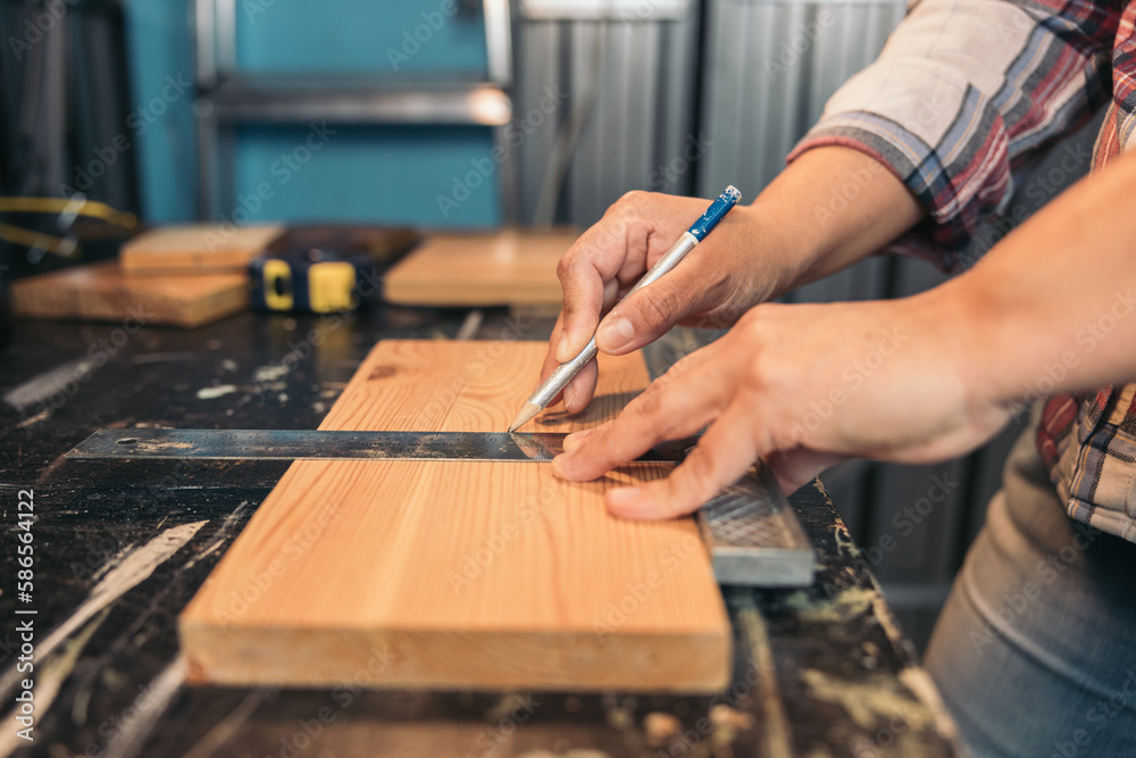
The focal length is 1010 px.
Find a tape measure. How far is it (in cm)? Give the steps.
Location: (326, 267)
Endpoints: (251, 285), (417, 242)
Span in the image = √((417 − 251)² + (285 − 242)²) = 171 px
Real span ≈ 9.0 cm
Distance = focal length × real span / span in the image = 1010 × 9.0 / 171 = 53.2 cm
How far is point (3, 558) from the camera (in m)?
0.282
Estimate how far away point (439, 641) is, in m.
0.233
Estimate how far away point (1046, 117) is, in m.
0.404
